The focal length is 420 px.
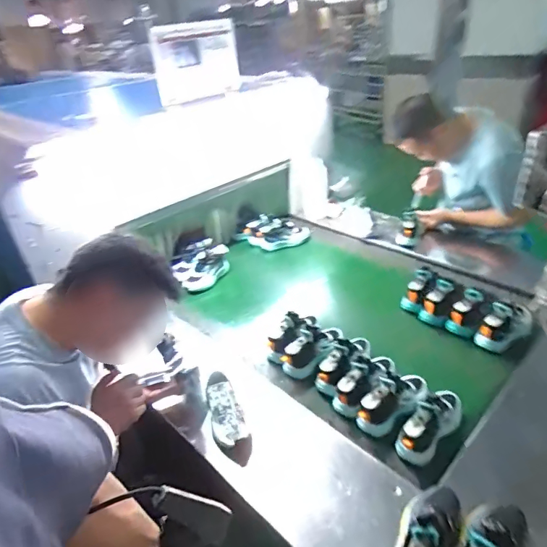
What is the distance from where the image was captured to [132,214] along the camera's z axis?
136.3 cm

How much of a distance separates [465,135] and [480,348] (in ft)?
2.530

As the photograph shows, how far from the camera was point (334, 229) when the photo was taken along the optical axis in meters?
1.725

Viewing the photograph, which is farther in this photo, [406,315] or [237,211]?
[237,211]

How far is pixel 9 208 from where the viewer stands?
1077mm

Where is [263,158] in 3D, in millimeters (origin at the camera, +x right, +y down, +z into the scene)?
(-43, -466, 1693)

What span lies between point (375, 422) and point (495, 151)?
0.996 metres

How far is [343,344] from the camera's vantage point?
1.049 metres

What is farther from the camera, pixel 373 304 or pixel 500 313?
pixel 373 304

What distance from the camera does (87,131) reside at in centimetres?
124.2

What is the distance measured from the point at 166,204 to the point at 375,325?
0.818 meters

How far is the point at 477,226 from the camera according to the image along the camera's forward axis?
156.4 cm

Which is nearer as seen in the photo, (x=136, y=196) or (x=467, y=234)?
(x=136, y=196)

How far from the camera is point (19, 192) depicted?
1094mm

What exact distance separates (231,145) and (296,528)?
1273 mm

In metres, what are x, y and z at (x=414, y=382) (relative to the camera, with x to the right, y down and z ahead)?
(0.343, 0.264, 1.009)

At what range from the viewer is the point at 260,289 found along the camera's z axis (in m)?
1.625

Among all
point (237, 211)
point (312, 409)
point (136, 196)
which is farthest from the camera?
point (237, 211)

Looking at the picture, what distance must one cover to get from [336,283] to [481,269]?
0.571 metres

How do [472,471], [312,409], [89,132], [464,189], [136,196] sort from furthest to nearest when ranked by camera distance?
[464,189]
[136,196]
[89,132]
[312,409]
[472,471]

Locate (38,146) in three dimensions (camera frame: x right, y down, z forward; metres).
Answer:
(-0.630, -0.341, 1.116)

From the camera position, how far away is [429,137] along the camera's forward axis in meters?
1.469

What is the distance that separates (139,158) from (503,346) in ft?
4.054
